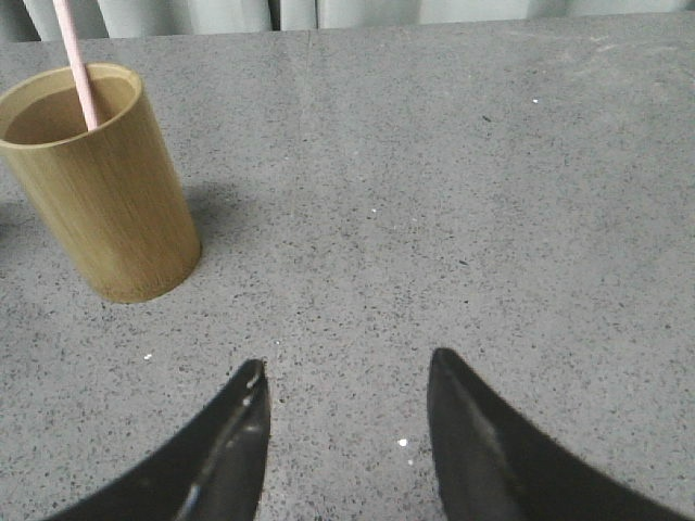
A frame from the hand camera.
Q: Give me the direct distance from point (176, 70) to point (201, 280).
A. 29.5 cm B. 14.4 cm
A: A
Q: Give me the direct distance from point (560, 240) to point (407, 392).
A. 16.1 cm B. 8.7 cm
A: A
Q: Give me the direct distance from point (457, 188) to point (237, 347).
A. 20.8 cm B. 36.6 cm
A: A
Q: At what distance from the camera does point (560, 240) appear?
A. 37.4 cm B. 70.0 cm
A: A
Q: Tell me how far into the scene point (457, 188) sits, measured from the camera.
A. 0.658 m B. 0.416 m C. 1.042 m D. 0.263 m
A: B
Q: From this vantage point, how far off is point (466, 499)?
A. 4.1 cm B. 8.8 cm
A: B
